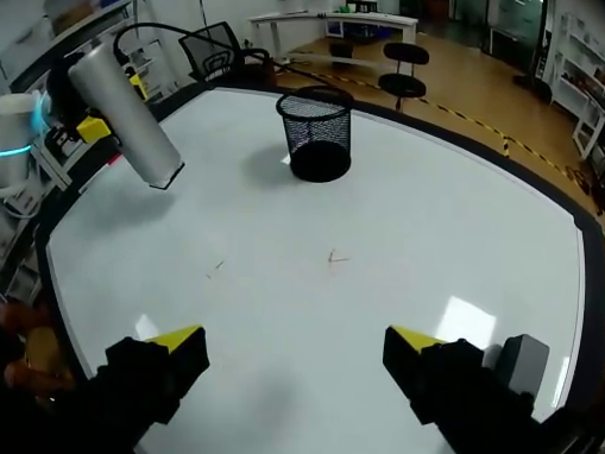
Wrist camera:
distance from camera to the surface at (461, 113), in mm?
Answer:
1753
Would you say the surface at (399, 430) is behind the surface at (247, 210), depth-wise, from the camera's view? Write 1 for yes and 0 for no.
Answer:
0
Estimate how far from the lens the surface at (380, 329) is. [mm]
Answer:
204
